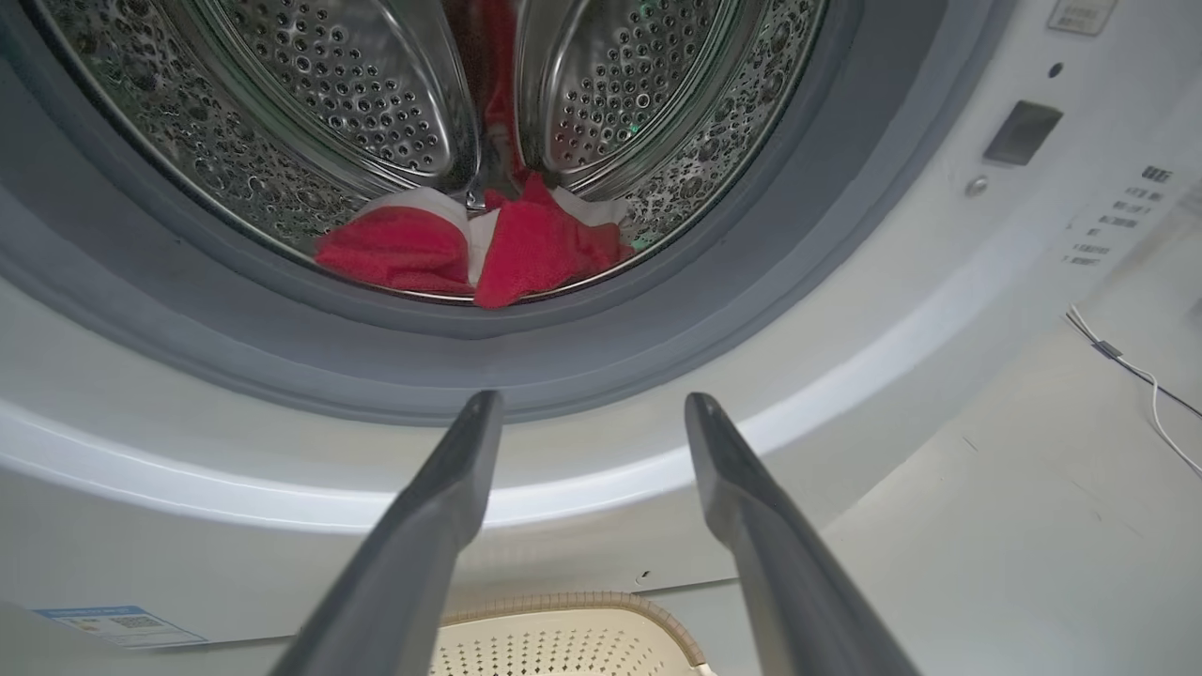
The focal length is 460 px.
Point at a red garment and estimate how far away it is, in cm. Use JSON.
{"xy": [398, 250], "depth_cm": 22.8}
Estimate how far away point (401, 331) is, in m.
0.21
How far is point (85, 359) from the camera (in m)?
0.14
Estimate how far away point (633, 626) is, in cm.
31.0
